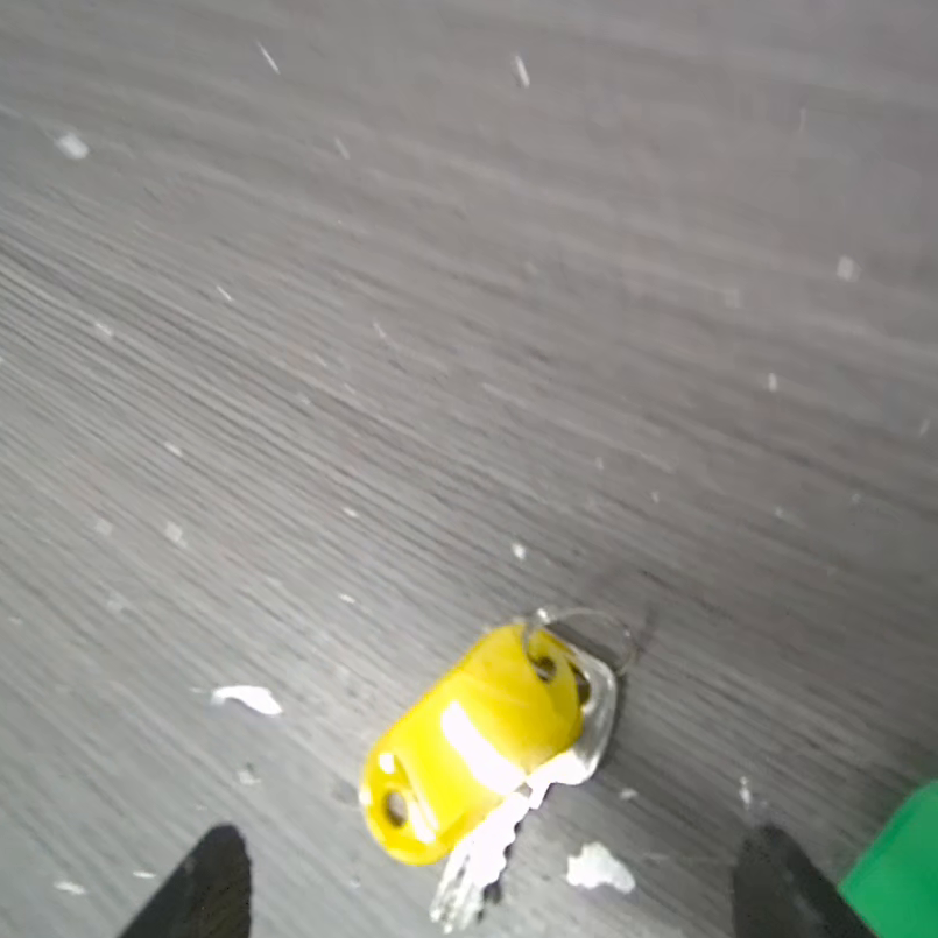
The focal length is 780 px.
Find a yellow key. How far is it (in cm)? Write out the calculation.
Position in the image: (496, 718)
Edge pixels: (377, 837), (571, 649)
Span in the image = √((571 - 377)² + (837 - 649)²) = 270 px
True span ≈ 4.8 cm
Distance from the camera = focal length · true span / span in the image = 780 · 4.8 / 270 = 13.9 cm
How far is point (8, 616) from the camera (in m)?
0.189
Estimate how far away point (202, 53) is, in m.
0.182
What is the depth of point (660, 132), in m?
0.136
